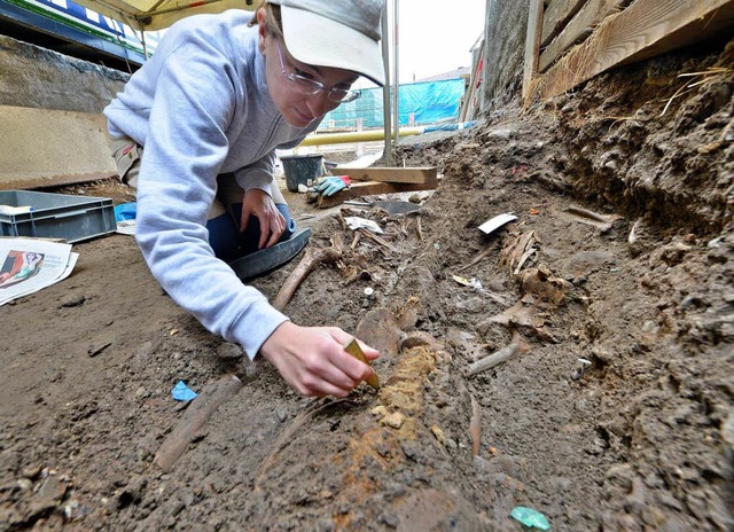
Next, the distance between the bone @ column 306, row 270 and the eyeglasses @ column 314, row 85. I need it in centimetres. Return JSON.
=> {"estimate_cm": 56.9}
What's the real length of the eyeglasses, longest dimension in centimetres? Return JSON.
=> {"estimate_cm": 14.0}
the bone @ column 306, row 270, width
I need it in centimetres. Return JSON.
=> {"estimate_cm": 4.2}
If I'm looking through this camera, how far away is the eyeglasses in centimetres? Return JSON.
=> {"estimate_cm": 71.2}
